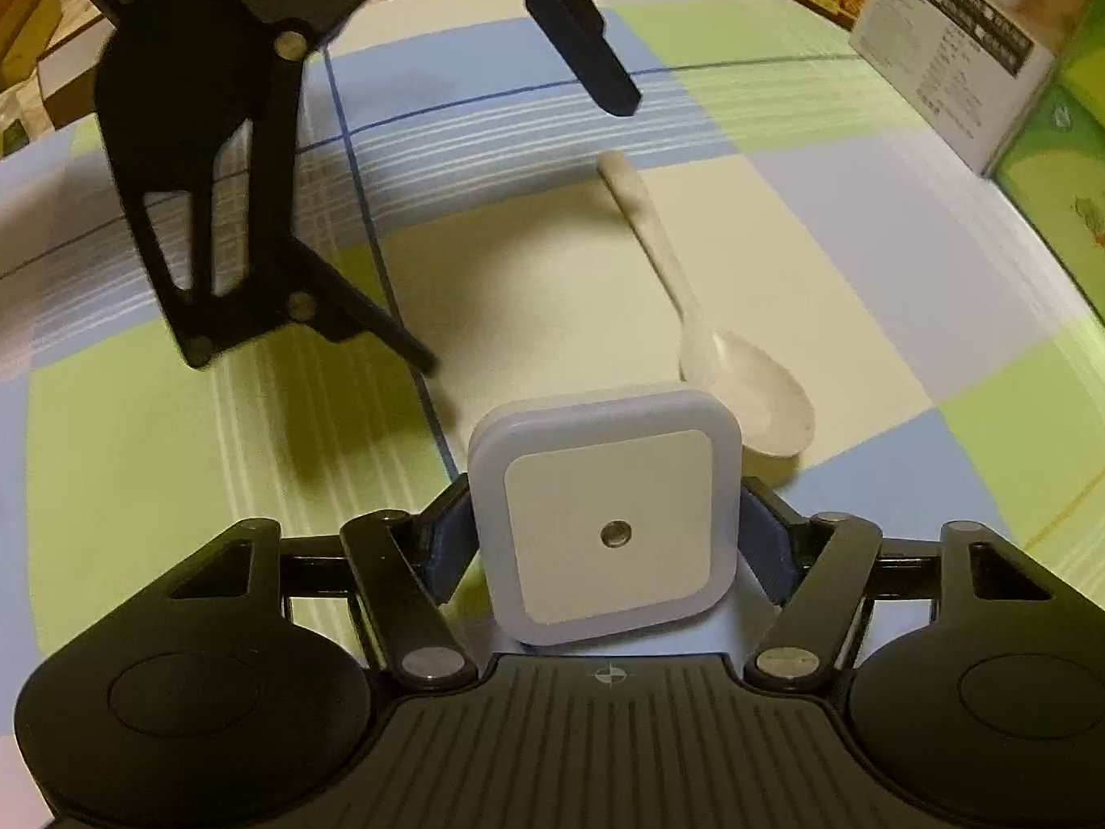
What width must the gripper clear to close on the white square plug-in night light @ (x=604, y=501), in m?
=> around 0.056 m
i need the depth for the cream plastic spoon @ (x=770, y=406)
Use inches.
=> around 7.3 in
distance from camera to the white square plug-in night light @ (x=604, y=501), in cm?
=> around 12.2 cm
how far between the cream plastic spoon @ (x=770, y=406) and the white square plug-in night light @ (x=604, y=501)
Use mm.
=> around 84 mm
